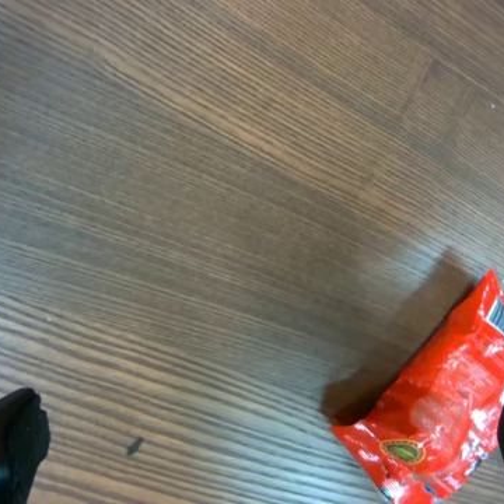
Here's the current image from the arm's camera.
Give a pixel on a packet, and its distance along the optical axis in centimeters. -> (x=448, y=408), 29.2 centimeters
